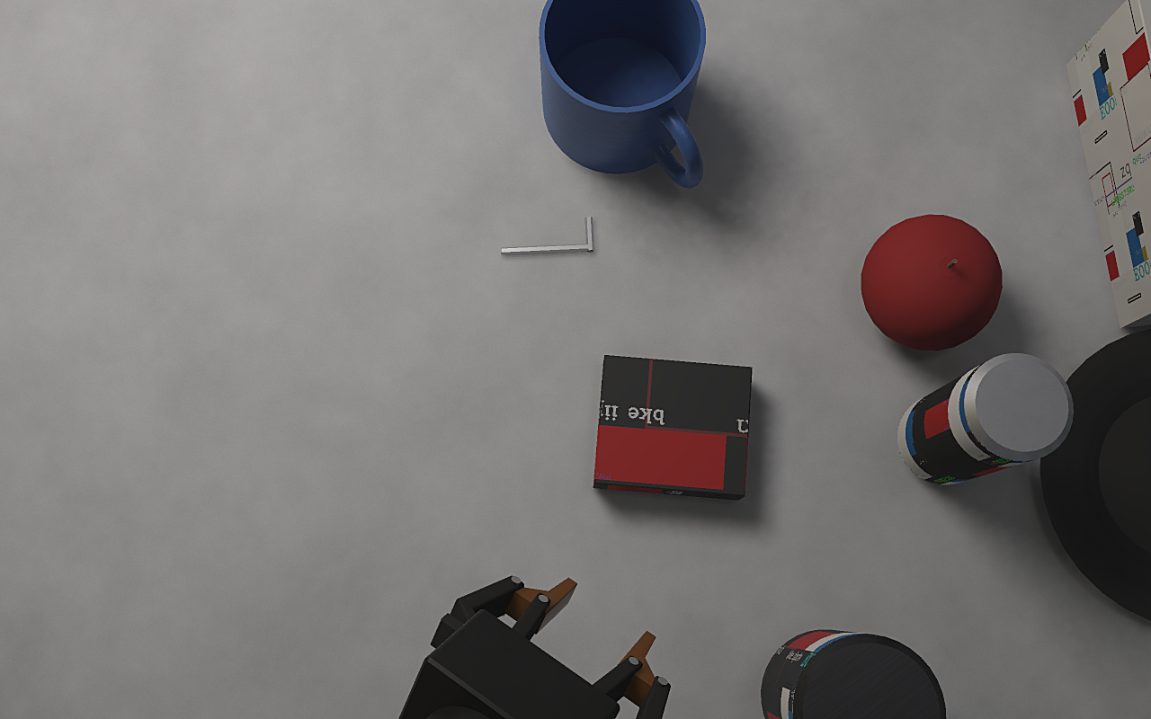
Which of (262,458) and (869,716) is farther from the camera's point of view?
(262,458)

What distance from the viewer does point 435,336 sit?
73.9 centimetres

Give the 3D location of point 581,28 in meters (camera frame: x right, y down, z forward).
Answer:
(0.004, -0.199, 0.746)

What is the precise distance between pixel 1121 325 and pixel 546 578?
0.373 metres

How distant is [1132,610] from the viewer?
69.6 centimetres

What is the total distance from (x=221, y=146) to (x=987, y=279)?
0.459m

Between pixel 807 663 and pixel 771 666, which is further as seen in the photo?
pixel 771 666

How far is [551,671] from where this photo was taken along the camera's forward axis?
1.593ft

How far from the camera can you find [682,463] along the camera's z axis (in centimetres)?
69.7

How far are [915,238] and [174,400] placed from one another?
0.436 meters

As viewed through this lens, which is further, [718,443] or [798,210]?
[798,210]

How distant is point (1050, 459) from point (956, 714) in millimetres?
155

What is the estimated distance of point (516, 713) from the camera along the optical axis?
1.508 ft

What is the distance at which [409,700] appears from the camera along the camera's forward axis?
0.477 m

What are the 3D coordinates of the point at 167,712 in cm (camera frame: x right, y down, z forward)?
(-22.9, 19.9, 69.8)

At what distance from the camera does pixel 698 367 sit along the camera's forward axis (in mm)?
707

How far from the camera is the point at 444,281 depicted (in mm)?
746
